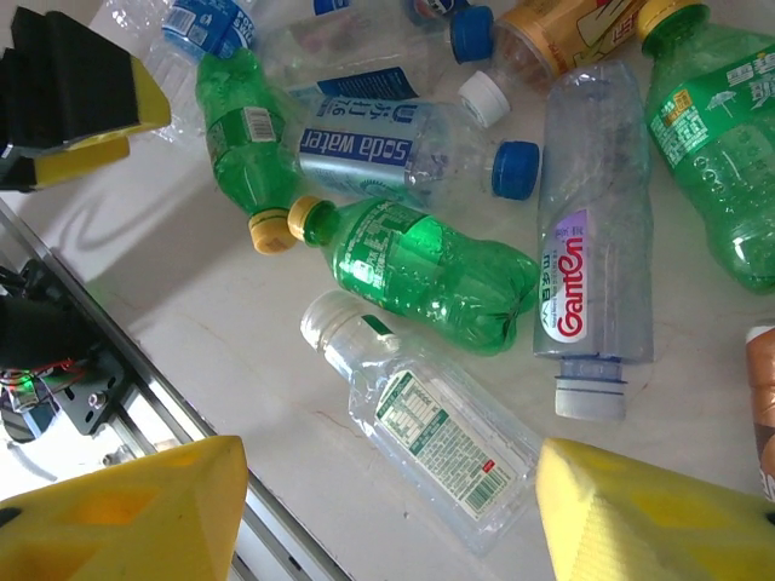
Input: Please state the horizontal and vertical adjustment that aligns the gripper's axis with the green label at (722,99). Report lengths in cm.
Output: 14.6 centimeters right and 5.4 centimeters up
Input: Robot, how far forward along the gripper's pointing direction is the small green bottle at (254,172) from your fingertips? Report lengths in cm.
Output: 25.4 centimeters
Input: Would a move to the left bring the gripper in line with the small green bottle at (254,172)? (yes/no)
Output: yes
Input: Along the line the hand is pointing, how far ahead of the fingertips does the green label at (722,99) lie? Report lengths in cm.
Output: 15.7 centimeters
